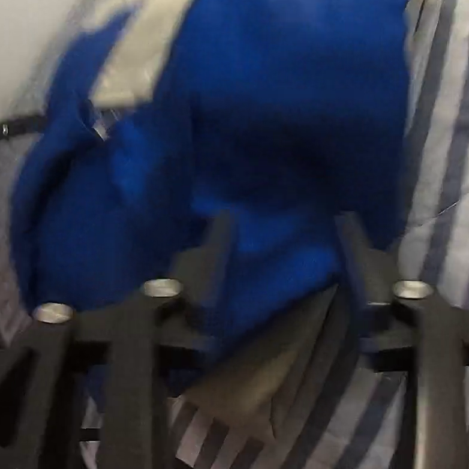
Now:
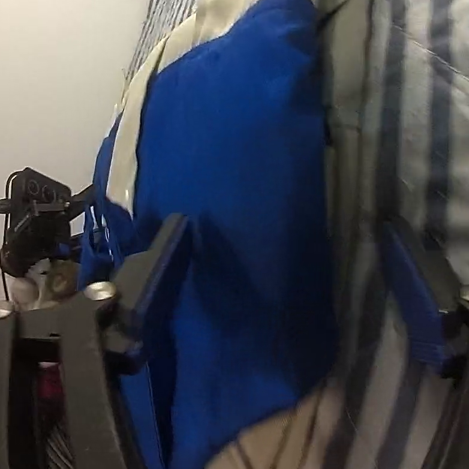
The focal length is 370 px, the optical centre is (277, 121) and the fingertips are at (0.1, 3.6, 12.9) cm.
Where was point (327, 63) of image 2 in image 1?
[405, 36]
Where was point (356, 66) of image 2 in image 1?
[412, 43]
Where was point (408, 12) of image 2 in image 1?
[455, 23]
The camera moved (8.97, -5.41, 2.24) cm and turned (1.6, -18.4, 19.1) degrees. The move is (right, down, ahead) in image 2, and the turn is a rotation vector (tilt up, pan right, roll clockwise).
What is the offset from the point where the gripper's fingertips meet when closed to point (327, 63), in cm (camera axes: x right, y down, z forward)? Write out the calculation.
In image 1: (405, 36)
Lens distortion: large, but it has little effect on this depth
With the camera's turn undone = (405, 36) rotated by (-1.6, 18.4, -19.1) degrees = (514, -32)
Shift in x = 514 - 327 = 187 px
Pixels from centre = 514 - 277 = 237 px
Depth = (focal length · move right - pixels from centre · move ahead) / shift = (370 · 8.97 - 237 · 2.24) / 187 = (3318.9 - 530.88) / 187 = 2788.02 / 187 = 14.9 cm
Right of the camera = (x - centre x) · depth / focal length = (327 - 277) · 14.9 / 370 = 2.0 cm
Down from the camera = (y - centre y) · depth / focal length = (63 - 121) · 14.9 / 370 = -2.3 cm
From the fingertips = (right, down, depth) - fingertips = (2.0, -2.3, 14.9) - (0.1, 3.6, 12.9) = (1.9, -5.9, 2.0) cm
Between the fingers? no
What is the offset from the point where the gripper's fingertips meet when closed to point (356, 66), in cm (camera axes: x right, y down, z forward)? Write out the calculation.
In image 1: (412, 43)
Lens distortion: large, but it has little effect on this depth
With the camera's turn undone = (412, 43) rotated by (-1.6, 18.4, -19.1) degrees = (526, -28)
Shift in x = 526 - 356 = 170 px
Pixels from centre = 526 - 277 = 249 px
Depth = (focal length · move right - pixels from centre · move ahead) / shift = (370 · 8.97 - 249 · 2.24) / 170 = (3318.9 - 557.76) / 170 = 2761.14 / 170 = 16.2 cm
Right of the camera ≈ 3.6 cm
Down from the camera ≈ -2.5 cm
From the fingertips = (right, down, depth) - fingertips = (3.6, -2.5, 16.2) - (0.1, 3.6, 12.9) = (3.5, -6.1, 3.3) cm
Between the fingers? no
